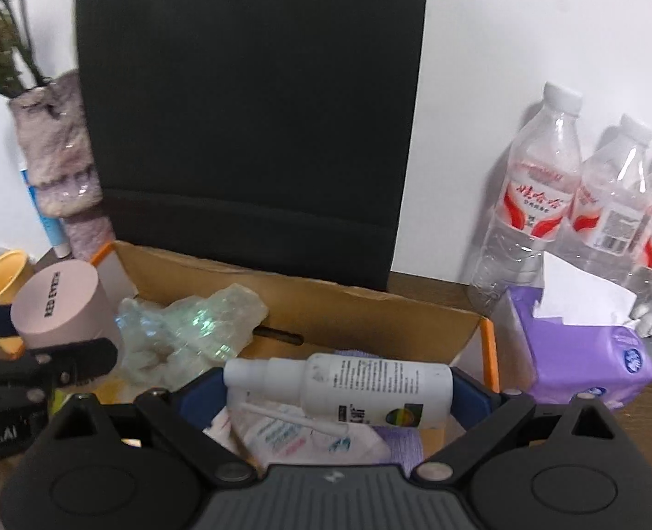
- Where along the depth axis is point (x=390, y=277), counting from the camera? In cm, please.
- 37.4 cm.
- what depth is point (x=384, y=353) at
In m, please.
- 0.270 m.
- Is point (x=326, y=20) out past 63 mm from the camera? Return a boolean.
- True
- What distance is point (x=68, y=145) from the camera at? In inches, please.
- 9.8 in.
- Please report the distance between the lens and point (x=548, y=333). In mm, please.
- 207 mm.
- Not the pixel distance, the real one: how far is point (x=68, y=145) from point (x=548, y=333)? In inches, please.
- 17.6 in.
